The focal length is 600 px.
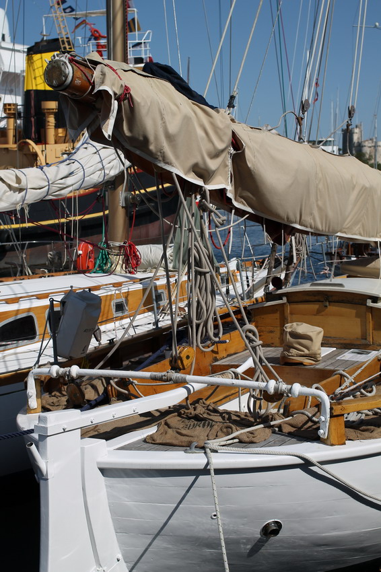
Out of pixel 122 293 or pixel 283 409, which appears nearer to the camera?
pixel 283 409

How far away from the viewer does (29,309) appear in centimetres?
897

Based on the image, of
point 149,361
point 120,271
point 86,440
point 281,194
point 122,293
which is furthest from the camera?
point 120,271

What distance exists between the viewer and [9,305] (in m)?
8.85

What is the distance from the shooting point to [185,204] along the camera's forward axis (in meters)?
5.25

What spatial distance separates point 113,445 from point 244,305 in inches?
200

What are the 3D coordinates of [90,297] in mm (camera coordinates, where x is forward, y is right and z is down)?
(7316, -1229, 137)

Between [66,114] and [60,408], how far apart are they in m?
2.92

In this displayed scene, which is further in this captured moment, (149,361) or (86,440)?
(149,361)

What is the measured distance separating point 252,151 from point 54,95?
20.2 metres

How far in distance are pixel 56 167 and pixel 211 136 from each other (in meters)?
6.28

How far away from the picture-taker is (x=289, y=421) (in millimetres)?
5191

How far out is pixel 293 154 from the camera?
6629mm

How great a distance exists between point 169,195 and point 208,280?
3.28 ft

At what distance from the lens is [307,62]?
12609 mm

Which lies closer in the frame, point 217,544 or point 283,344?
point 217,544

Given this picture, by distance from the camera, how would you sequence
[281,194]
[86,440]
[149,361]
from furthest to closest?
[149,361]
[281,194]
[86,440]

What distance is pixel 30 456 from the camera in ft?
15.8

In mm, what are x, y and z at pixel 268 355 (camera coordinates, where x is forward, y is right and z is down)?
(7727, 1009, 904)

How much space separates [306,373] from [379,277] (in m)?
3.32

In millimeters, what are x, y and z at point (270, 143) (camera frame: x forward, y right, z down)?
(6383, 855, -1534)

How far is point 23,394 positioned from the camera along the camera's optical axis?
8102 millimetres

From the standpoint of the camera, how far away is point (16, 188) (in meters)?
10.2
